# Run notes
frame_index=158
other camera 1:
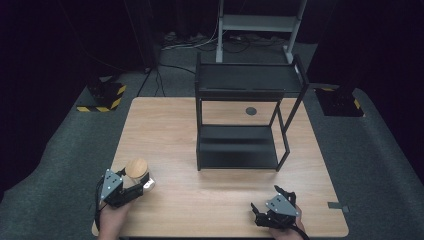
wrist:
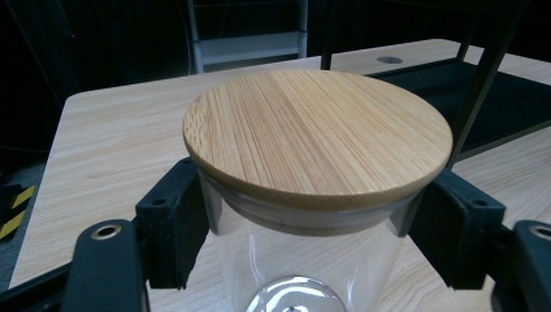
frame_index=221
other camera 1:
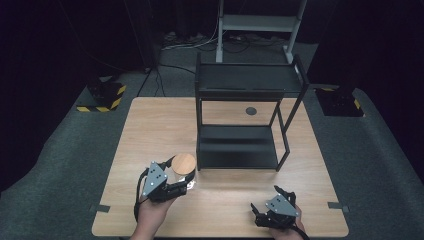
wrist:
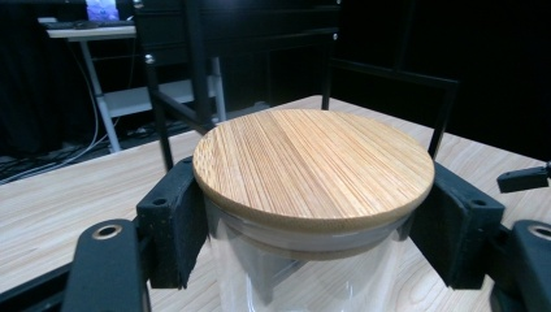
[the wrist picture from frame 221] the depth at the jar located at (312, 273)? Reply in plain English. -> The distance between the lens and the jar located at (312, 273) is 5.7 cm.
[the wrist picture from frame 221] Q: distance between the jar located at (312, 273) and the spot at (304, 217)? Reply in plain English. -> The distance from the jar located at (312, 273) to the spot at (304, 217) is 1.5 cm.
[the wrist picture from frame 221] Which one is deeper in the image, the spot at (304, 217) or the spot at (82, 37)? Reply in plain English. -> Of the spot at (82, 37) and the spot at (304, 217), the camera is farther from the spot at (82, 37).
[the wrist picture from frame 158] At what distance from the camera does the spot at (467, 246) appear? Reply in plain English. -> Seen from the camera, the spot at (467, 246) lies at a depth of 6.6 cm.
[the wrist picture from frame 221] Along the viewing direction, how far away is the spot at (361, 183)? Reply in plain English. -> The camera is separated from the spot at (361, 183) by 6.0 cm.
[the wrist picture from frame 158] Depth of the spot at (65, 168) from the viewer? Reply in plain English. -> The image puts the spot at (65, 168) at a depth of 26.7 cm.
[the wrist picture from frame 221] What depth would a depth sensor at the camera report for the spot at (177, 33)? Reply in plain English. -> The spot at (177, 33) sits 29.6 cm from the camera.
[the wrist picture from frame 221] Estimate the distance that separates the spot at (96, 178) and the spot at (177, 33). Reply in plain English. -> The spot at (96, 178) and the spot at (177, 33) are 25.4 cm apart.
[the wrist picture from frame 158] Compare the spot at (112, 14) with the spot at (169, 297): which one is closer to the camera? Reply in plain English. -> Checking the spot at (112, 14) against the spot at (169, 297), the one with less depth is the spot at (169, 297).
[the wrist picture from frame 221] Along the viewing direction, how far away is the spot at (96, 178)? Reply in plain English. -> The image puts the spot at (96, 178) at a depth of 41.1 cm.
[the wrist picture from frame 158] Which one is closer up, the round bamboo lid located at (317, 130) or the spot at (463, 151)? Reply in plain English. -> Looking at the round bamboo lid located at (317, 130) and the spot at (463, 151), what sits nearer the lens is the round bamboo lid located at (317, 130).
